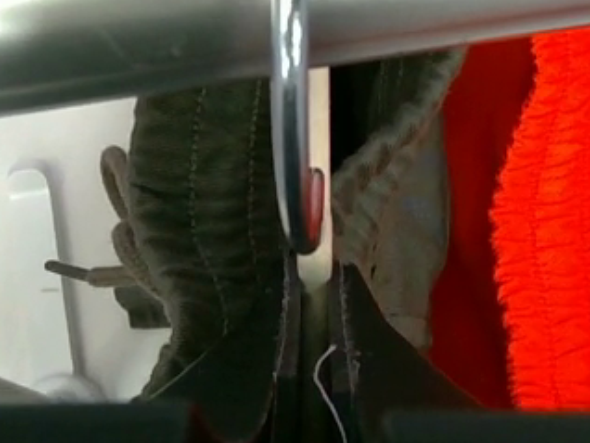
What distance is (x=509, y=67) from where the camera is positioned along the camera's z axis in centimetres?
22.1

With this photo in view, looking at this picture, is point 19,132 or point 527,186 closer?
point 527,186

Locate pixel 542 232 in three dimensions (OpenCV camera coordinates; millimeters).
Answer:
(79, 3, 227)

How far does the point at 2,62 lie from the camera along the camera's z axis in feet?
0.21

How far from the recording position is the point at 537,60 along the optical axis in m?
0.21

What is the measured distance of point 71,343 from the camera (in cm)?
52.0

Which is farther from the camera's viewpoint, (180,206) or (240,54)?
(180,206)

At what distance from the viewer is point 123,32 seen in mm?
64

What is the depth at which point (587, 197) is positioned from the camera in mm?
234

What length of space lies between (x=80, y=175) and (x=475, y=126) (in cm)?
40.3

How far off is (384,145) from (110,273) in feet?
1.43

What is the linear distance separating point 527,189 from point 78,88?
18.4 centimetres

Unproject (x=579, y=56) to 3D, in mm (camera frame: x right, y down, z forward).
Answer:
(88, -51, 216)

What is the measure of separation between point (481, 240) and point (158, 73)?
7.18 inches

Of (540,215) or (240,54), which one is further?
(540,215)

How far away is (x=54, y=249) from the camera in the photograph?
1.765ft

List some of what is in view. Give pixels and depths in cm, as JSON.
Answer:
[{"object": "metal hook", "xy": [286, 15], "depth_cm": 6.5}]

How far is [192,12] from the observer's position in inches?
2.53
